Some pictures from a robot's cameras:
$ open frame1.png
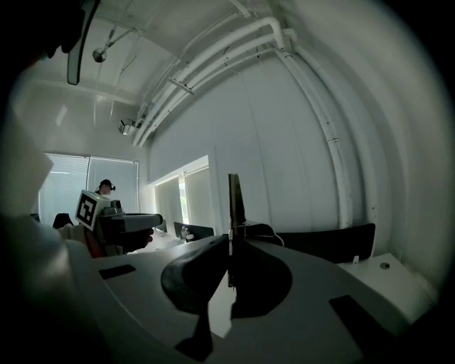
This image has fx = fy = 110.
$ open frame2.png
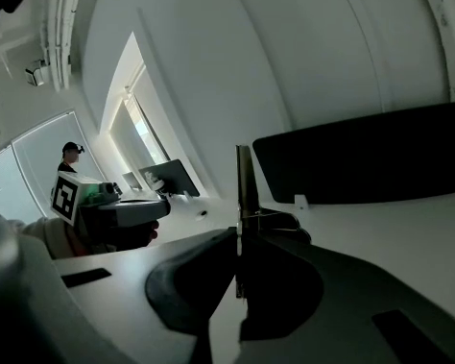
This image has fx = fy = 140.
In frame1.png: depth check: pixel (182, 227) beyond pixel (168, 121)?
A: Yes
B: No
B: No
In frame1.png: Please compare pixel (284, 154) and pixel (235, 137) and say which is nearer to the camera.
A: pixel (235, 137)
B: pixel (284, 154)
B: pixel (284, 154)
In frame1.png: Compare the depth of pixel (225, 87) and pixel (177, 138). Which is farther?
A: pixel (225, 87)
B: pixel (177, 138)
B: pixel (177, 138)
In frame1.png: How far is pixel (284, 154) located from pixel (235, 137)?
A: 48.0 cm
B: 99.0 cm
A: 48.0 cm
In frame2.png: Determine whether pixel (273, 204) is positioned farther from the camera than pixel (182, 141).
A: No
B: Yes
A: No
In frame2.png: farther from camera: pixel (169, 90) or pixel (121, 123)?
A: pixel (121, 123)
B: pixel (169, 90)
A: pixel (121, 123)
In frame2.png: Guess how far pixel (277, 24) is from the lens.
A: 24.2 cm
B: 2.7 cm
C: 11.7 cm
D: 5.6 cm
A: 24.2 cm
